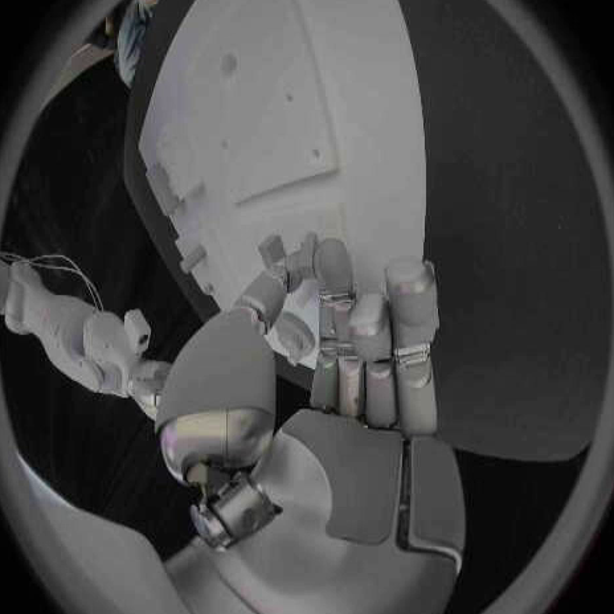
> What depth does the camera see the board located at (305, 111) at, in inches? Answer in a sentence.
In this image, the depth of the board located at (305, 111) is roughly 3.2 in.
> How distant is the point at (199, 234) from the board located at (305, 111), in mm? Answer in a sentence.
The actual distance between the board located at (305, 111) and the point at (199, 234) is close to 197 mm.
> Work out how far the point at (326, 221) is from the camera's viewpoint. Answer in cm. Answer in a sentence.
The estimated depth of the point at (326, 221) from the camera is 11.8 cm.
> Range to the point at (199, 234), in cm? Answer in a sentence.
The camera is separated from the point at (199, 234) by 21.3 cm.
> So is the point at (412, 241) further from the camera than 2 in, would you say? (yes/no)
yes
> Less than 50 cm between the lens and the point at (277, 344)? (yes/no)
yes
